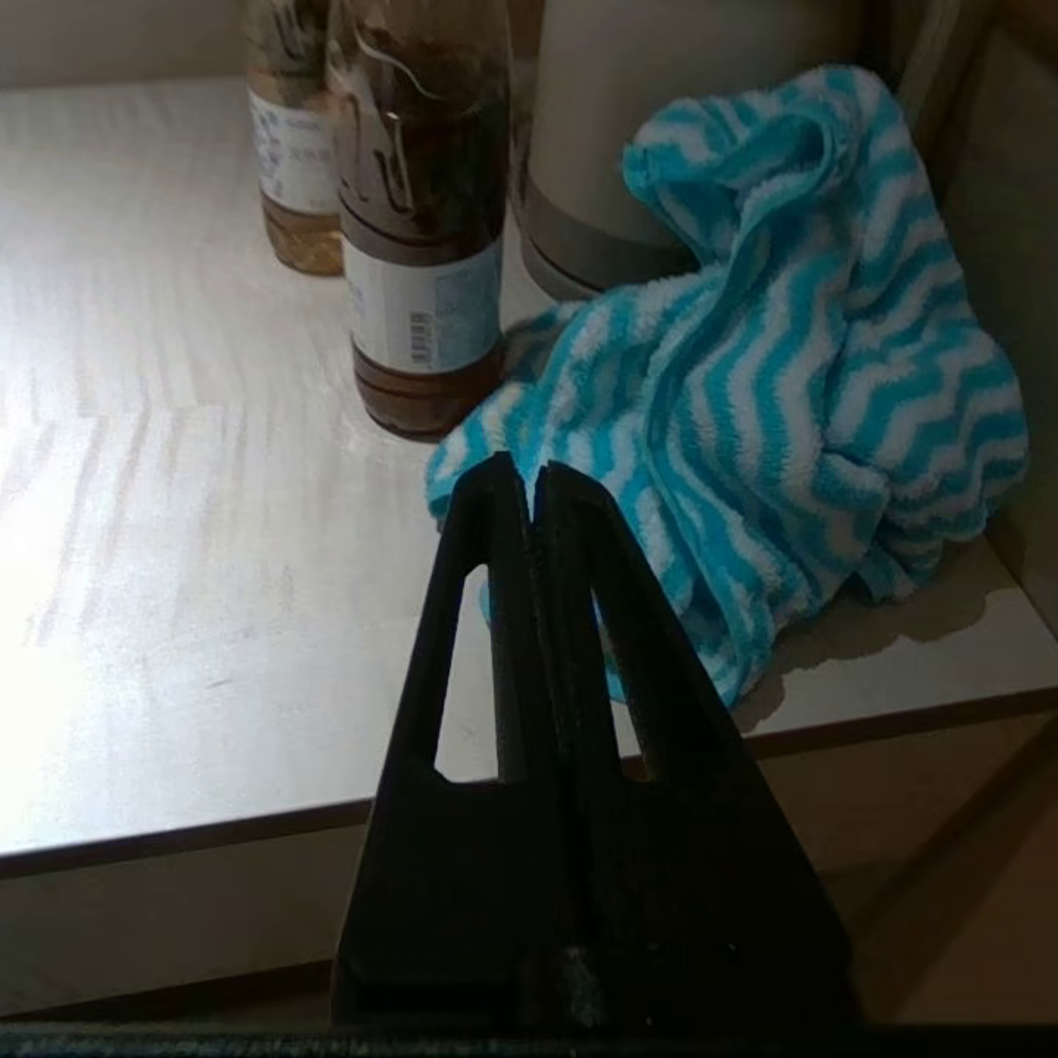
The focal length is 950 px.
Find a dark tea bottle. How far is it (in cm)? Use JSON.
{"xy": [416, 49], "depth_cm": 29.6}
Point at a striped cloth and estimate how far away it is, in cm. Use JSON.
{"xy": [775, 391], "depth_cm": 28.9}
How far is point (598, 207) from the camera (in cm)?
42.8
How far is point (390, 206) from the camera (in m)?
0.332
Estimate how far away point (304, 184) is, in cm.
45.2
